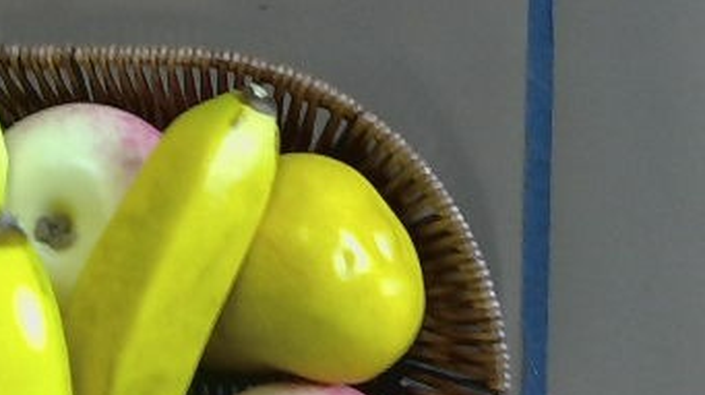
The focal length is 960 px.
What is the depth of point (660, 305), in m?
0.359
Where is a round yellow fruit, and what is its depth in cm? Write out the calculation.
Position in the image: (323, 309)
Endpoints: (299, 375), (371, 186)
Span in the image = sqrt((371 - 299)^2 + (375 - 186)^2) = 202 px
Real span: about 6.5 cm
Depth = focal length * real span / span in the image = 960 * 6.5 / 202 = 30.9 cm
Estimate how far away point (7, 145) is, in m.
0.320
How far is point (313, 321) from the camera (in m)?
0.295
